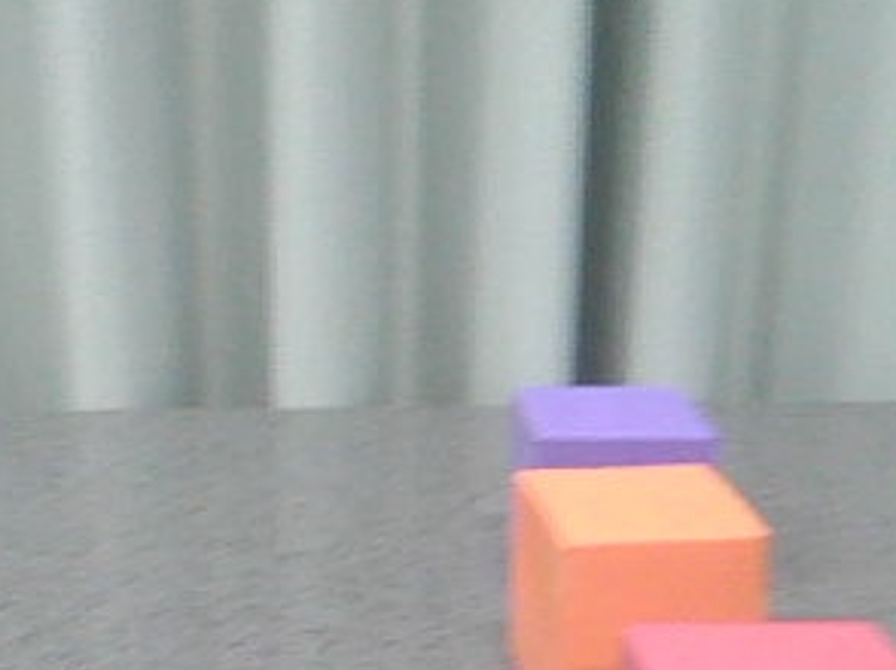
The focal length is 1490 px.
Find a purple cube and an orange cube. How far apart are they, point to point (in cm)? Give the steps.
Purple cube: pixel (568, 424), depth: about 50.3 cm
Orange cube: pixel (614, 546), depth: about 40.0 cm
Difference across the image: about 3.8 cm
Depth difference = 50.3 - 40.0 = 10.3 cm
Straight-line distance = sqrt(difference across the image^2 + depth difference^2) = sqrt(3.8^2 + 10.3^2) = 11.0 cm
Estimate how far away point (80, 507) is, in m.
0.589
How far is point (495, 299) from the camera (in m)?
0.720
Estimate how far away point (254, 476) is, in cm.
62.4
